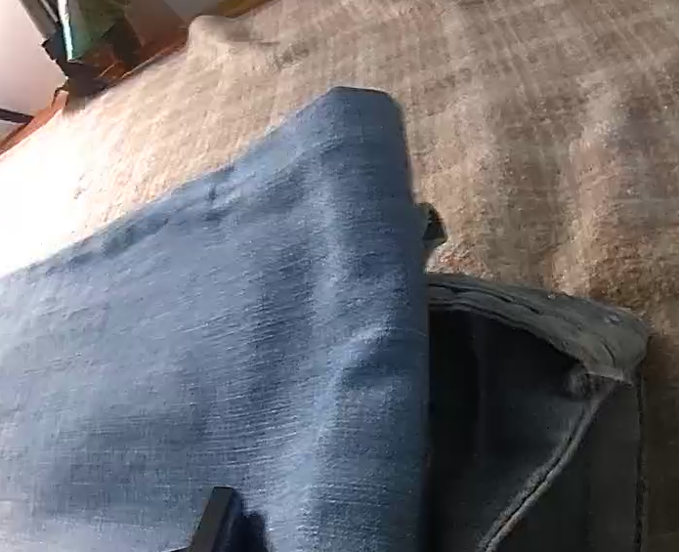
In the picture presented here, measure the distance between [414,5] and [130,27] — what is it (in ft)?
1.051

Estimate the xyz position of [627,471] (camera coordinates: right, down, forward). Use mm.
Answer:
(62, 40, 113)

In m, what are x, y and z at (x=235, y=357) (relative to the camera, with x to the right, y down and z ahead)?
(-0.025, 0.020, 0.144)

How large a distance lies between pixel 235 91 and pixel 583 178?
0.737ft

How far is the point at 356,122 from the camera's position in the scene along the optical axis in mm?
162

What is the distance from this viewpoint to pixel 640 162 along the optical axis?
17.6cm

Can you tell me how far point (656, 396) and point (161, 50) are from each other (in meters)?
0.492

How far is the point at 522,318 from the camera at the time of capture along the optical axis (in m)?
0.124

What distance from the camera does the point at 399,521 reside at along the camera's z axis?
9.7 centimetres

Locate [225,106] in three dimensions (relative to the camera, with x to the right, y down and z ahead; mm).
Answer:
(-65, -99, 334)

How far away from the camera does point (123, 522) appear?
0.437ft

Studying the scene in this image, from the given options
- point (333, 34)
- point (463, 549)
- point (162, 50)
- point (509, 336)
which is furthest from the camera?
point (162, 50)

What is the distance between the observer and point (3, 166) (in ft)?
1.638

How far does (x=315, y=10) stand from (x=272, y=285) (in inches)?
11.25

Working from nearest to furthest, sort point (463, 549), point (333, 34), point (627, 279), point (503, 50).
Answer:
point (463, 549), point (627, 279), point (503, 50), point (333, 34)

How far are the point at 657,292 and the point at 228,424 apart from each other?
0.382 ft

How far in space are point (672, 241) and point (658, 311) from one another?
0.025 m

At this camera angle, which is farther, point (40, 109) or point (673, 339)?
point (40, 109)

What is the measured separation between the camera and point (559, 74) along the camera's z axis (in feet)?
0.732

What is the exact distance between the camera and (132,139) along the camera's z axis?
370 millimetres

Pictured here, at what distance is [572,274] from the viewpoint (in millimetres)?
162

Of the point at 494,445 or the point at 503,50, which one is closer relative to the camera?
the point at 494,445

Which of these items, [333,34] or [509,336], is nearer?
[509,336]
